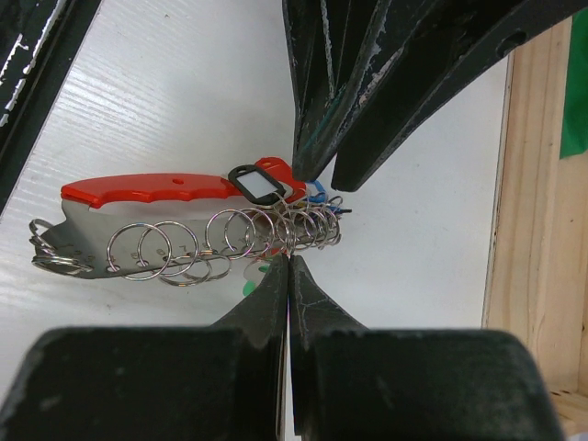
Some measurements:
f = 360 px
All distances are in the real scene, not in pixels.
Q: How far is point (482, 141) located from point (468, 183)?
A: ~2.0in
Q: Say the depth of point (225, 218).
A: ~6.2in
Q: Check whether the distance from the camera to point (349, 59) is below 2.1in. True or false?
A: false
Q: Is the camera more than 10in away from point (444, 18)? True or false?
A: false
Q: Which is nearer to the camera, would you say: point (245, 242) or point (468, 183)?
A: point (245, 242)
Q: Depth order question: does point (482, 141) come after point (353, 235) going away from the camera? True or false?
A: true
